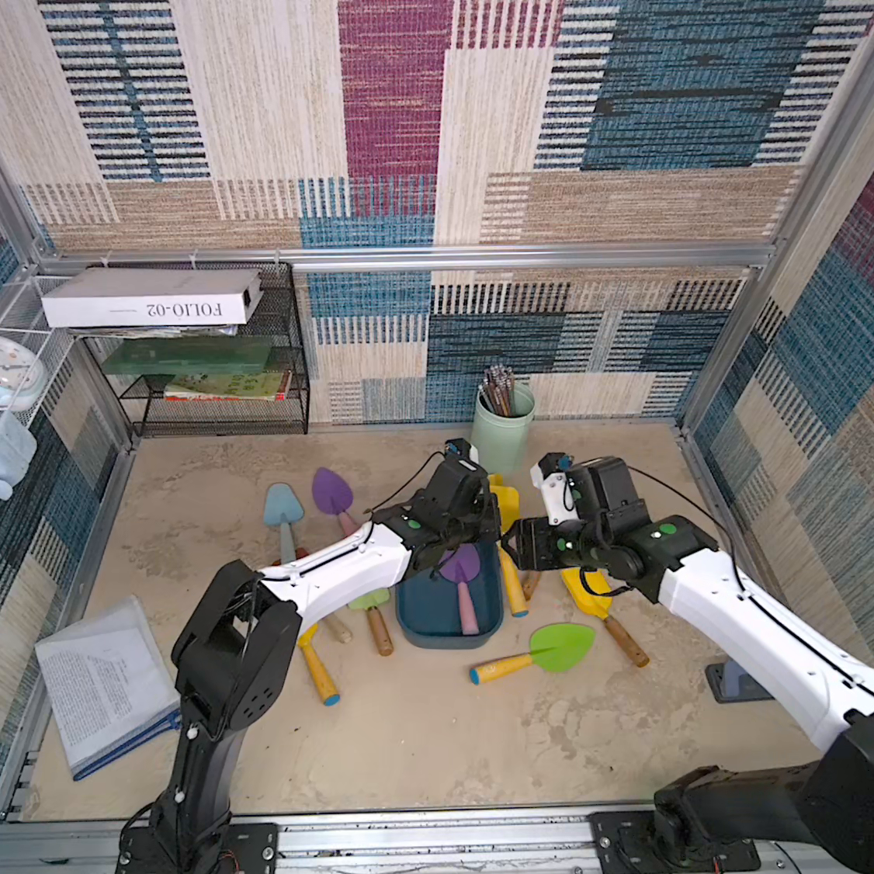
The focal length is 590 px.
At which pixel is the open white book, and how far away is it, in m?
(127, 701), 0.875 m
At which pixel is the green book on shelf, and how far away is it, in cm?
(133, 356), 100.3 cm
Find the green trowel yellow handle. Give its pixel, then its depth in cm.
(559, 647), 92.7 cm
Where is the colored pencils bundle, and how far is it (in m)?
(497, 386), 1.052 m
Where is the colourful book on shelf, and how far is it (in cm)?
(262, 386), 102.6 cm
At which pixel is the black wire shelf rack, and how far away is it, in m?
(251, 382), 1.033 m
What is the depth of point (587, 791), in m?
0.799
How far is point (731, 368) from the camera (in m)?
1.126
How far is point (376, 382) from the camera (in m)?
1.190
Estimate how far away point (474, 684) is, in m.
0.869
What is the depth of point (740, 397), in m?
1.102
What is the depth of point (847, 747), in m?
0.408
